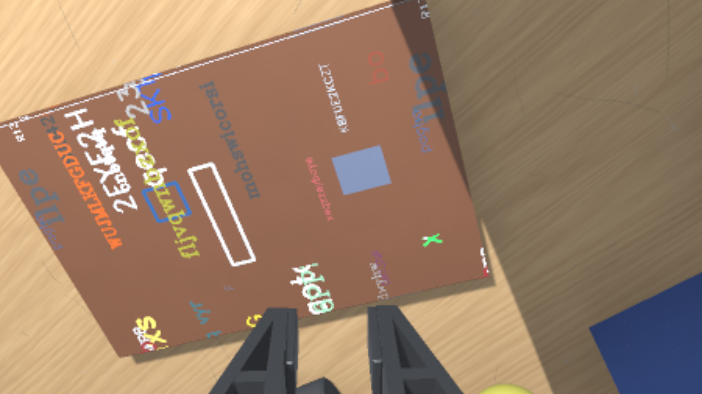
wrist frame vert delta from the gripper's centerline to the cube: 7.8 centimeters down
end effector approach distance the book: 11.0 centimeters
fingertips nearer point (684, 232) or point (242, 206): point (242, 206)
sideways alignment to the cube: 13.5 centimeters right
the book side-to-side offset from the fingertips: 2.9 centimeters left
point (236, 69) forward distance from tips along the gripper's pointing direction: 10.8 centimeters
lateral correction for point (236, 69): 3.4 centimeters left
